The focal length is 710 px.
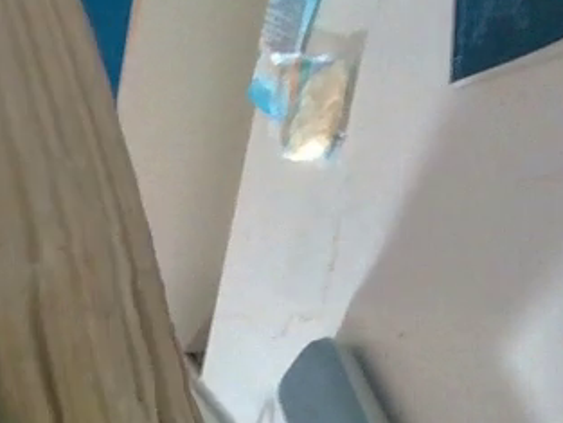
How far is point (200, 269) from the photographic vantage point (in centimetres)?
81.5

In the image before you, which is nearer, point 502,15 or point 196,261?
point 502,15

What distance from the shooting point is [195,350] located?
83.0cm

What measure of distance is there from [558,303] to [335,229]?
8.71 inches

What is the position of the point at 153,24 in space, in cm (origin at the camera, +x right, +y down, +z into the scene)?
(-13.3, -19.2, 73.0)

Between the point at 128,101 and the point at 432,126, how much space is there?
36.1 centimetres

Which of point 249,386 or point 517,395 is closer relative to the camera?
point 517,395

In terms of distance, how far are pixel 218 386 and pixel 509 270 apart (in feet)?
1.315

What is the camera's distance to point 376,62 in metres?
0.560

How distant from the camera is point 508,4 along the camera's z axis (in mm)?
435

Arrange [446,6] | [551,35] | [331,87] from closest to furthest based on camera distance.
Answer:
1. [551,35]
2. [446,6]
3. [331,87]

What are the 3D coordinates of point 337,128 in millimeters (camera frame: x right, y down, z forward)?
(44, -66, 590)

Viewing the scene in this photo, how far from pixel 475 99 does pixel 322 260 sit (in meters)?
0.190

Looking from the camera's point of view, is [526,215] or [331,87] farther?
[331,87]

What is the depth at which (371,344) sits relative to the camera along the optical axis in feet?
1.707

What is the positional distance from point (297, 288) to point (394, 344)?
0.462ft

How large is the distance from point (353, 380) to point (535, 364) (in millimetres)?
136

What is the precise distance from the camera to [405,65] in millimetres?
528

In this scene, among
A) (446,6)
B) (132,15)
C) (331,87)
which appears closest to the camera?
(446,6)

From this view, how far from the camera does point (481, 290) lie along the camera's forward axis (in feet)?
1.430

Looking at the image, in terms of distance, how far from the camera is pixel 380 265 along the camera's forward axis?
1.714 ft

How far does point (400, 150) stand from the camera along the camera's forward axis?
0.522 metres

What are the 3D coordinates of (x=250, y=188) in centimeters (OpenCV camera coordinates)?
(-3.2, -2.3, 72.2)
